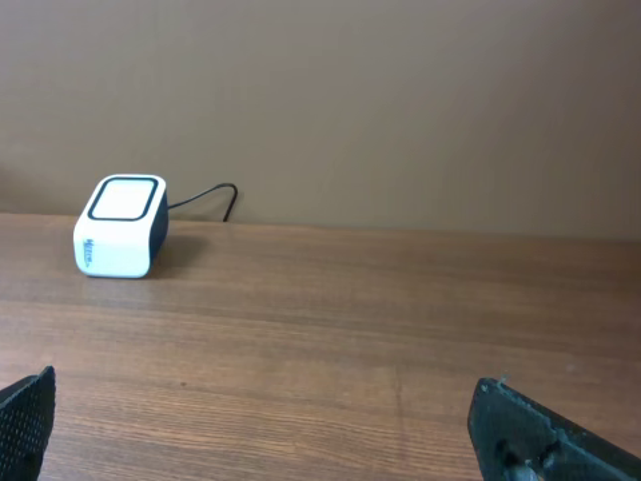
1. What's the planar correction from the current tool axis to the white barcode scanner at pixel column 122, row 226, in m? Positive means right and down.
[-0.159, 0.117]
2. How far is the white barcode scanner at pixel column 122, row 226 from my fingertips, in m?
0.421
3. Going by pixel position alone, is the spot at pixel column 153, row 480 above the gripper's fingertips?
no
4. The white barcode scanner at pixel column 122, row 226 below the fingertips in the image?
no
